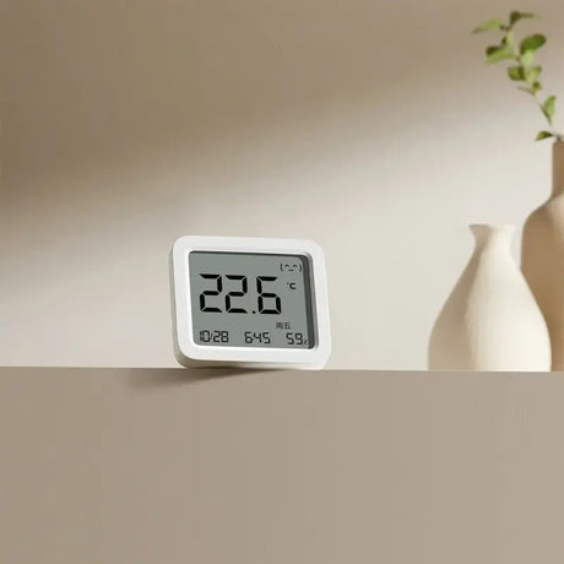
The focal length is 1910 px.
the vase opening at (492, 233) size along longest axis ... 3 cm.
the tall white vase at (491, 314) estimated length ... 9 cm.
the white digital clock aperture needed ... 10 cm.
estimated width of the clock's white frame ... 10 cm.
